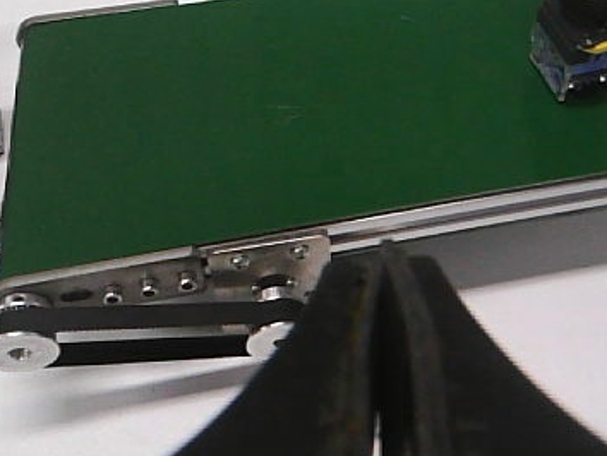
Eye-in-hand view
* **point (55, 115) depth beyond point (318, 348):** 29.4 centimetres.
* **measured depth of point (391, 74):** 38.9 centimetres.
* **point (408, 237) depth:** 35.5 centimetres.
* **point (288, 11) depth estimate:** 41.9 centimetres.
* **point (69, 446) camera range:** 37.4 centimetres.
